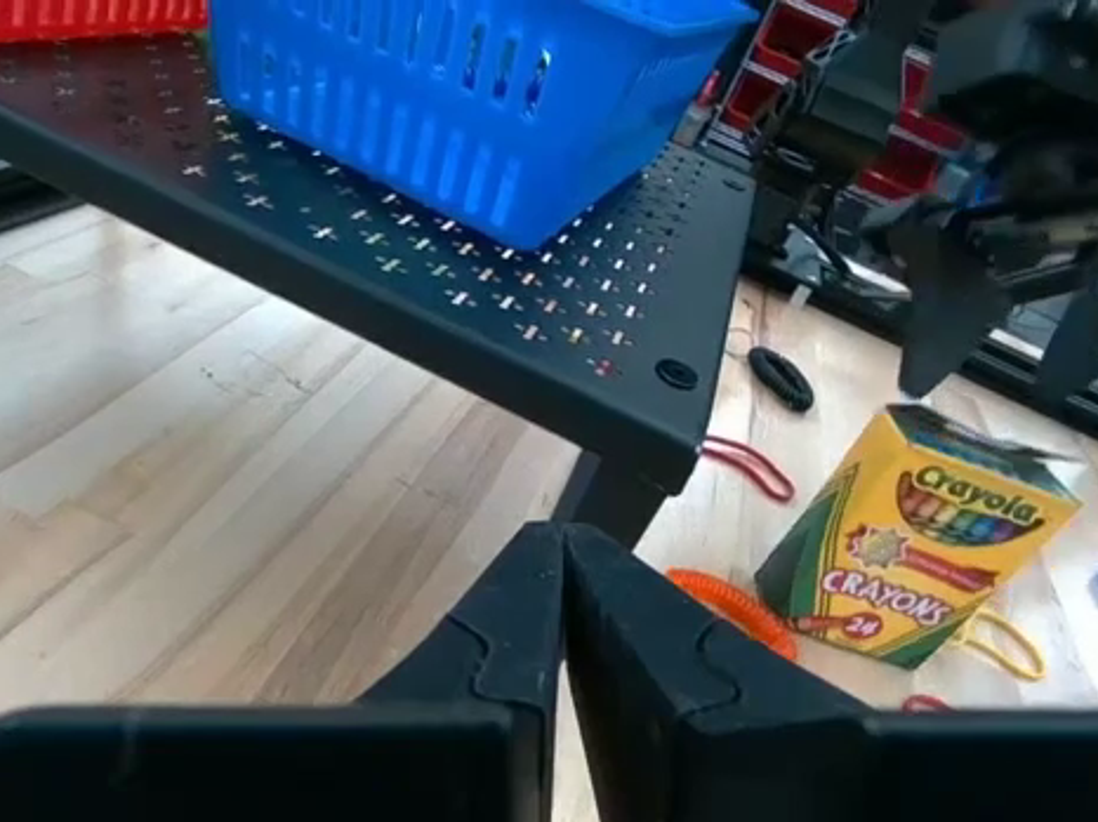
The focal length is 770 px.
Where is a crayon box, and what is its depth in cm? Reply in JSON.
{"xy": [943, 502], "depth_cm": 27.0}
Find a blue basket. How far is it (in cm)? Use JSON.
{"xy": [498, 104], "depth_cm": 15.5}
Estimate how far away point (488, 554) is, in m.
0.296
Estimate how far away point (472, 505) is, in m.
0.314
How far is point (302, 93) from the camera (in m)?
0.175
